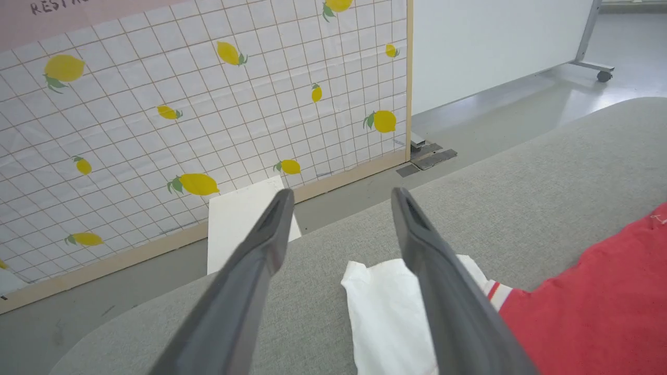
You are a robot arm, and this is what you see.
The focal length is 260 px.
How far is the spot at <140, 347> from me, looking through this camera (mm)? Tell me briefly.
246 mm from the camera.
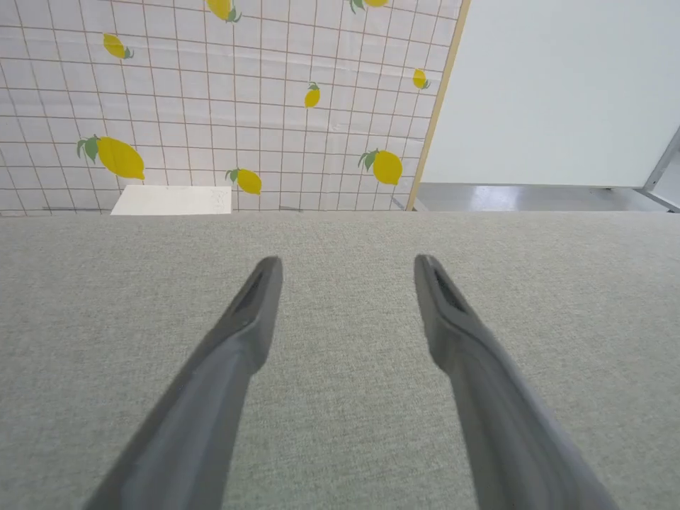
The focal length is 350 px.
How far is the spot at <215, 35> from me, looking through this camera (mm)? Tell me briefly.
607 mm from the camera.
